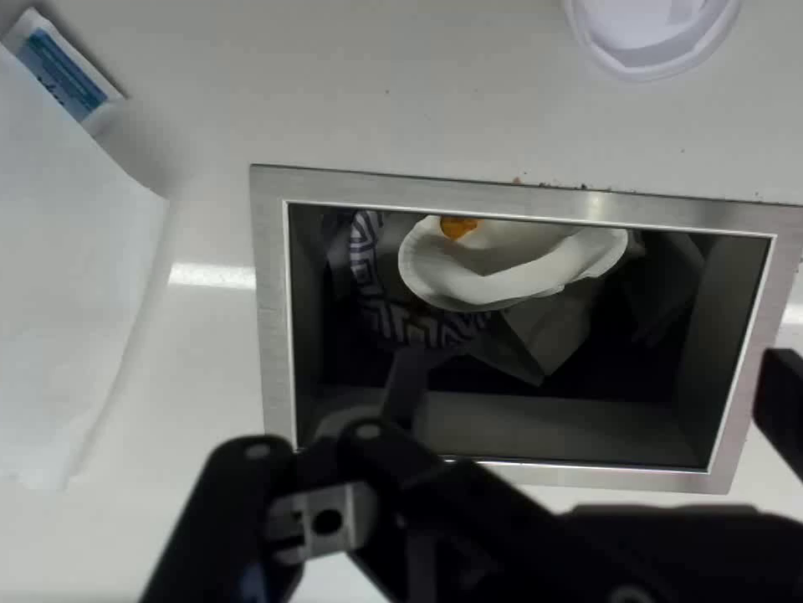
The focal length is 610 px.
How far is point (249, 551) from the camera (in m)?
0.084
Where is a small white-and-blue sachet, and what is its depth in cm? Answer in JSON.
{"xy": [62, 70], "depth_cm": 28.3}
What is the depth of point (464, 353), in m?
0.570
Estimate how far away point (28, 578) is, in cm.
41.4
